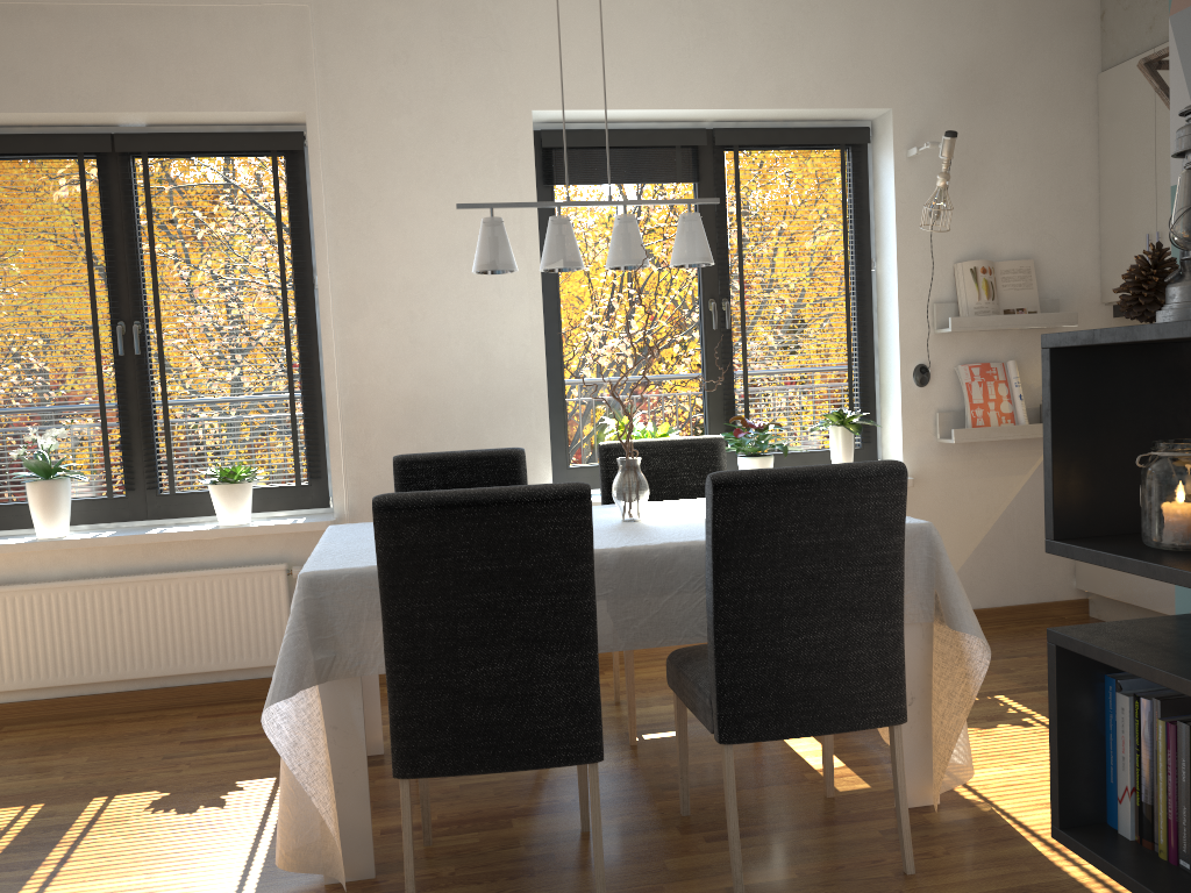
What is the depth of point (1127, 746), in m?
1.399
